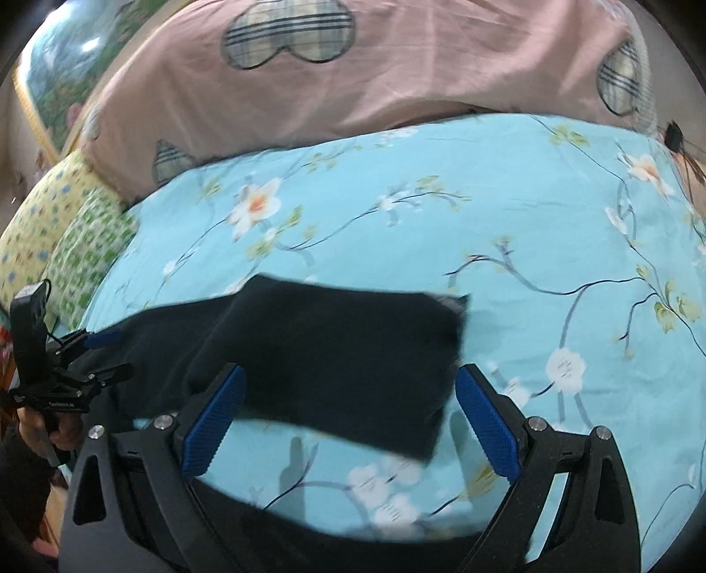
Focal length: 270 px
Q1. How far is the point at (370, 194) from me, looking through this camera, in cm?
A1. 28.1 cm

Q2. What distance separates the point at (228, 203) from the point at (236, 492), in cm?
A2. 39.4 cm

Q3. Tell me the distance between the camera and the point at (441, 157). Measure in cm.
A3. 27.7 cm

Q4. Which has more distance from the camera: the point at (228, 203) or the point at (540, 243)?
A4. the point at (228, 203)

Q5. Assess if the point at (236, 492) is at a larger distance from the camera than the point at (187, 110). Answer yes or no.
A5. no

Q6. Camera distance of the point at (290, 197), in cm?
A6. 34.0 cm

